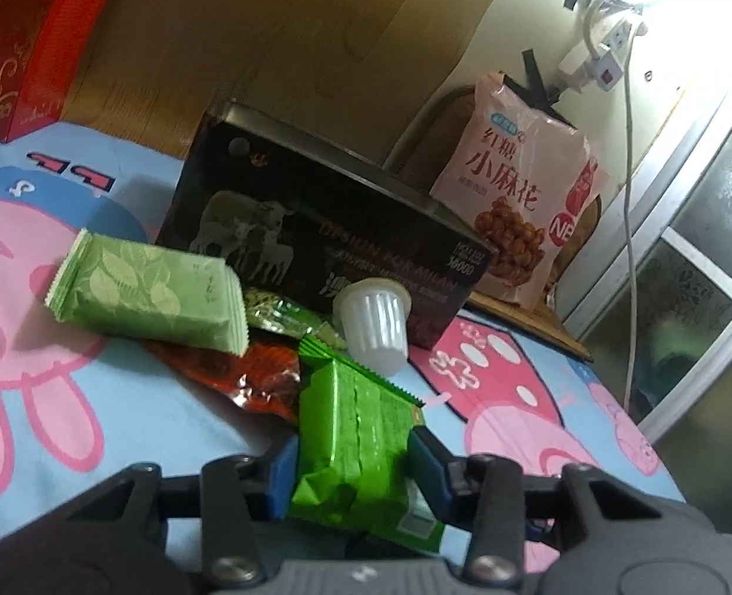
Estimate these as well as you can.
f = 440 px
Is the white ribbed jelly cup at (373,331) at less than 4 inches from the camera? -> Nope.
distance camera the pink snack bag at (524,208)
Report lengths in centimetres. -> Estimated at 47.3 centimetres.
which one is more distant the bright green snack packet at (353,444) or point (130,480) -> It would be the bright green snack packet at (353,444).
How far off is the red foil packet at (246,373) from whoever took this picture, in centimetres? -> I'd say 17.6 centimetres.
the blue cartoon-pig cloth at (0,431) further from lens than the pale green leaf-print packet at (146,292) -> Nope.
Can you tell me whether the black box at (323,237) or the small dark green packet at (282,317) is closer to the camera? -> The small dark green packet is nearer the lens.
